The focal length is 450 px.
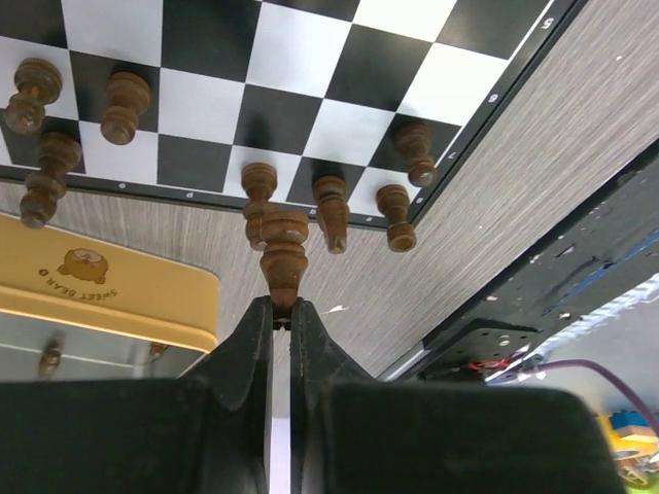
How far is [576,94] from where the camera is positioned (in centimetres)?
21.1

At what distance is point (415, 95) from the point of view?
182 millimetres

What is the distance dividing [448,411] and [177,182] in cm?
19.6

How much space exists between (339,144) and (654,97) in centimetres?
14.7

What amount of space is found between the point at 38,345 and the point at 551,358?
1.608 feet

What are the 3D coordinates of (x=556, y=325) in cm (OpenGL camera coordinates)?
(20.0, -7.0, -41.3)

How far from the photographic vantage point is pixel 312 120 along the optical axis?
0.611 feet

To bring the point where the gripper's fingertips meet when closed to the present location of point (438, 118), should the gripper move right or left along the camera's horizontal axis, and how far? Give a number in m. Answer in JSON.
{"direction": "right", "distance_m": 0.063}

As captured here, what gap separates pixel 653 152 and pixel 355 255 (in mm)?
170

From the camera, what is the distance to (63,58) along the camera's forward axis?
151mm

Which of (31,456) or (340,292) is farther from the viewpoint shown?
(340,292)

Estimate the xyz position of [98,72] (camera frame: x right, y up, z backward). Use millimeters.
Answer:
(-86, 65, -157)

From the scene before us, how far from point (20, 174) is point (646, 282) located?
1.389 ft

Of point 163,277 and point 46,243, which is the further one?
point 163,277

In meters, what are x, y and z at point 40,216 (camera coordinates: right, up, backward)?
(-0.110, 0.012, -0.159)

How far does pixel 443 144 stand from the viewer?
8.10 inches

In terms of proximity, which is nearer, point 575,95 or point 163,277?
point 575,95

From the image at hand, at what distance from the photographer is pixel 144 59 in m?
0.155

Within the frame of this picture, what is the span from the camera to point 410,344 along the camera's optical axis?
1.420 feet

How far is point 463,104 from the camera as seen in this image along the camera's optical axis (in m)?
0.189

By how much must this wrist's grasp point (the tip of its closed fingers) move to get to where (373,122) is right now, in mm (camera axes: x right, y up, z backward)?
(36, 71, -43)

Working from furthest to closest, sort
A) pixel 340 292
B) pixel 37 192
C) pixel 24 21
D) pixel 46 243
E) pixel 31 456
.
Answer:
pixel 340 292 → pixel 46 243 → pixel 37 192 → pixel 24 21 → pixel 31 456

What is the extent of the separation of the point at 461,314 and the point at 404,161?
0.704 feet

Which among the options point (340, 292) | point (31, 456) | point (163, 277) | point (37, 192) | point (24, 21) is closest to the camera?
point (31, 456)

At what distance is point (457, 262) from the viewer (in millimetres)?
321

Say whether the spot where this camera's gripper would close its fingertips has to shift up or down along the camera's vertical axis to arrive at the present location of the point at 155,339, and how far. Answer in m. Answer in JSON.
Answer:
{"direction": "down", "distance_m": 0.034}

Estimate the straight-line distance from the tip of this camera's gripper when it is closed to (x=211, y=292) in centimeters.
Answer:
15.7
